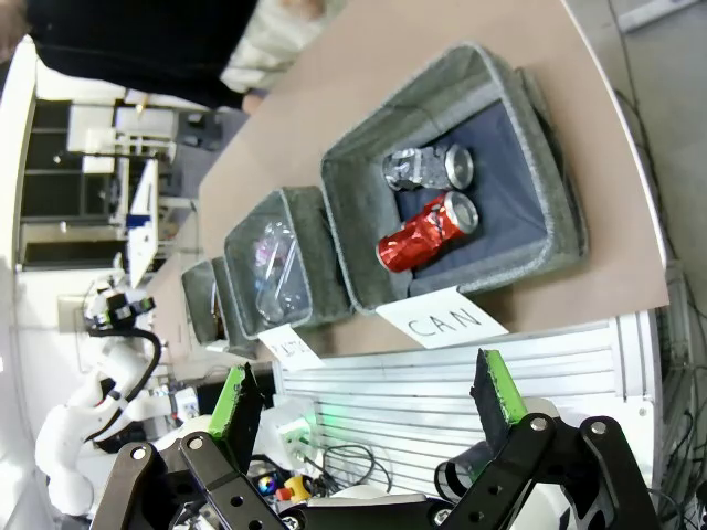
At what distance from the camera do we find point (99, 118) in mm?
4168

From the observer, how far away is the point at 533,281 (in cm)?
40.3

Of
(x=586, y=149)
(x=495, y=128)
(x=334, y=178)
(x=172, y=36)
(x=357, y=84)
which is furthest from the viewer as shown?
(x=172, y=36)

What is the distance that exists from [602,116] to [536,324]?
0.746ft

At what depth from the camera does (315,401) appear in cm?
101.9

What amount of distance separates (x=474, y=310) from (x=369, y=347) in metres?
0.27

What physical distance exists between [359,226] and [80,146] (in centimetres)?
514.9

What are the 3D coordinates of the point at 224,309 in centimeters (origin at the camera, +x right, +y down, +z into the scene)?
(-28.8, 8.3, 87.4)

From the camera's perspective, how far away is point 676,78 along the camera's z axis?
2.657ft

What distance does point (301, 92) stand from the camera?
2.462ft

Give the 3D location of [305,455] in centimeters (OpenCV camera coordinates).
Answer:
(-13.0, 49.5, 101.7)

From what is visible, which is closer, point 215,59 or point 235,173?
point 215,59

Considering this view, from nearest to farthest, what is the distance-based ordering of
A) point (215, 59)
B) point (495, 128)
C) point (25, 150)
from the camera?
1. point (495, 128)
2. point (215, 59)
3. point (25, 150)

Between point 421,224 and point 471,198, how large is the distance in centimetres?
6.9

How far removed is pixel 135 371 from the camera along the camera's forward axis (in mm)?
842

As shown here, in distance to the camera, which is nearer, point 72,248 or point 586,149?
point 586,149

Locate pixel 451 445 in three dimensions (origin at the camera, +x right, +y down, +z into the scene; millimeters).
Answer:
(177, 314, 675)

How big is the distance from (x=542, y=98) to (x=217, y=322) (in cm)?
97.4

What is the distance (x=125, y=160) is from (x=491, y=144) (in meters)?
4.76

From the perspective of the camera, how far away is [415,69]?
511 mm

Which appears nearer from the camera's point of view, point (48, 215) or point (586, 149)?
point (586, 149)

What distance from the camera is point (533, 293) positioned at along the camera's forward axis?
1.323 feet

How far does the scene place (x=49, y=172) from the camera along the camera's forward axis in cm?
411.9
